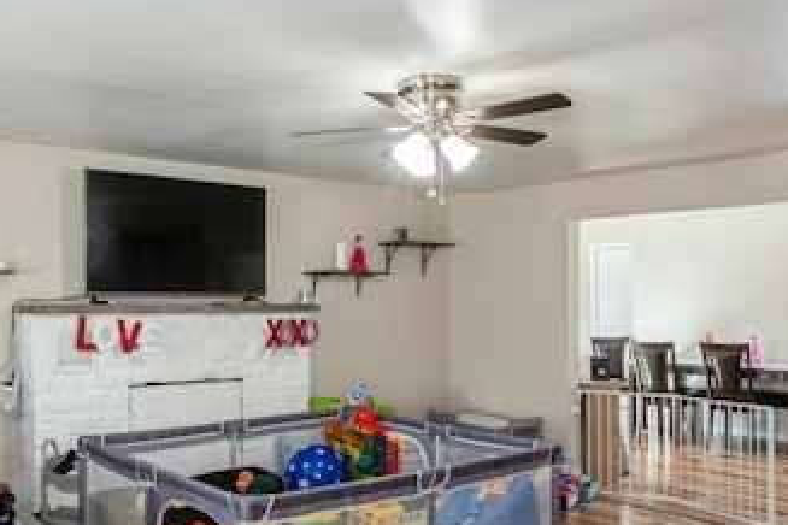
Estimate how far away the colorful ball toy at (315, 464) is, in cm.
407.0
